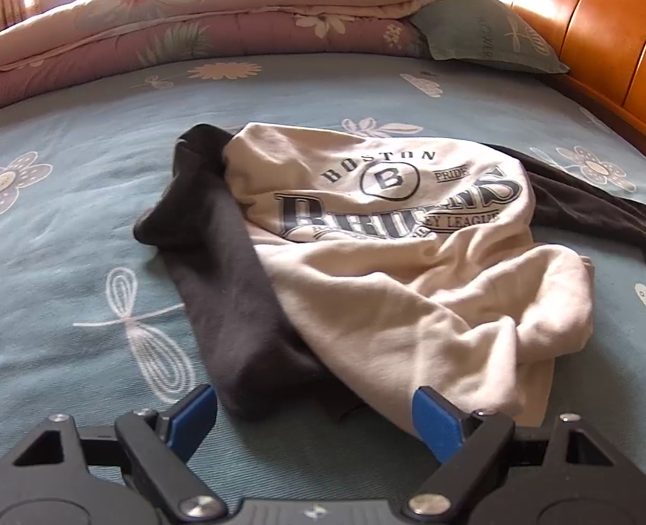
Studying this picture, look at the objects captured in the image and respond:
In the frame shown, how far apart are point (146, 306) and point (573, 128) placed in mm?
861

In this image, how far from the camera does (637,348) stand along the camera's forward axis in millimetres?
274

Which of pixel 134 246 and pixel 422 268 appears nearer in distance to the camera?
pixel 422 268

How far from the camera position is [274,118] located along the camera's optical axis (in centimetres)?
52.8

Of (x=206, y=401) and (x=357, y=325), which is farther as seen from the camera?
(x=357, y=325)

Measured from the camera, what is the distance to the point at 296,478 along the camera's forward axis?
193mm

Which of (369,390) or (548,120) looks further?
(548,120)

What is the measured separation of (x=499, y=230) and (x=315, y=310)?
176 millimetres

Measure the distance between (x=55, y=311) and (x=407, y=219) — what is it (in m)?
0.314

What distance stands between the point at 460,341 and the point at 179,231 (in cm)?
24.1

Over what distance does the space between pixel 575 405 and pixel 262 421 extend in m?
0.225

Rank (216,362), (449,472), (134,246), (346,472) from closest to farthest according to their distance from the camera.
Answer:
(449,472)
(346,472)
(216,362)
(134,246)

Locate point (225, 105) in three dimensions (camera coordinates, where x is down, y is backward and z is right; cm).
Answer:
(-24.5, -56.0, -14.9)

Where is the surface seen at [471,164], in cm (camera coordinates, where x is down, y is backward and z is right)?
(-10.5, -37.9, 15.4)

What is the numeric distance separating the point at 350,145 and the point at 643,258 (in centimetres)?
40.1

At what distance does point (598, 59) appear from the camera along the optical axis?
29.42 inches

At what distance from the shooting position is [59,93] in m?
0.669

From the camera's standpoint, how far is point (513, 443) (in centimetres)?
8.6

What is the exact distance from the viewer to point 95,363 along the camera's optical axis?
0.231 metres

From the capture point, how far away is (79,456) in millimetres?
66

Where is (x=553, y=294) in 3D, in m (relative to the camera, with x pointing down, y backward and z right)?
(0.020, -0.247, 0.167)

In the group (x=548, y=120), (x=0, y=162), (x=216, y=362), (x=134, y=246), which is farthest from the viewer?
(x=548, y=120)

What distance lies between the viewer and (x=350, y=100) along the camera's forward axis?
1.963 ft
